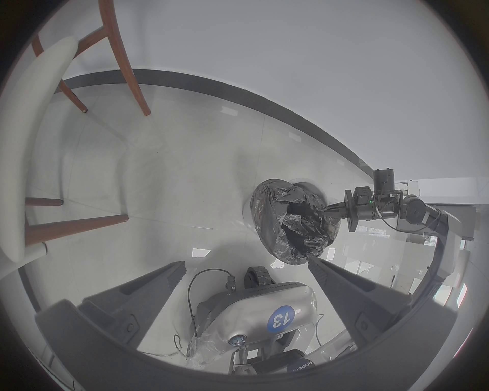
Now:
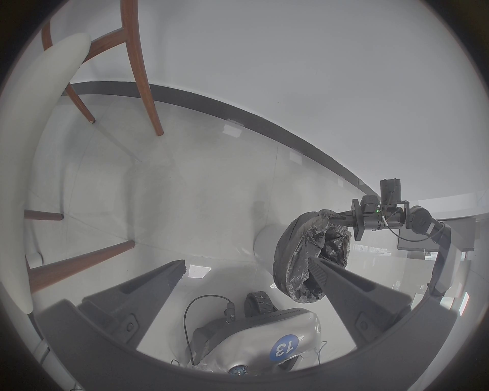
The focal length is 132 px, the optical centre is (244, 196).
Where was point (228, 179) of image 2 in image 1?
[214, 151]
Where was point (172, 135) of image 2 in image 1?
[159, 114]
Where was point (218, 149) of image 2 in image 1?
[204, 123]
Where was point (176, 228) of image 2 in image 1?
[166, 200]
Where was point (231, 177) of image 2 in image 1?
[217, 149]
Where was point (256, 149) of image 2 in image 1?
[242, 122]
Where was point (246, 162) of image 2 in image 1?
[232, 134]
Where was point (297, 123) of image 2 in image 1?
[281, 93]
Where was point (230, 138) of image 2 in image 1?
[215, 112]
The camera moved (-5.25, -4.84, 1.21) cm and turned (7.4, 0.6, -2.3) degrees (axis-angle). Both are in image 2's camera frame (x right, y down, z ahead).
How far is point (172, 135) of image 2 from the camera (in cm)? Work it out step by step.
Same point in image 1: (159, 114)
Lens distortion: too large to triangulate
Depth by eye ≈ 41.9 cm
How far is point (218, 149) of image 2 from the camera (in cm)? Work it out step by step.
Same point in image 1: (204, 123)
Lens distortion: too large to triangulate
Depth by eye ≈ 47.6 cm
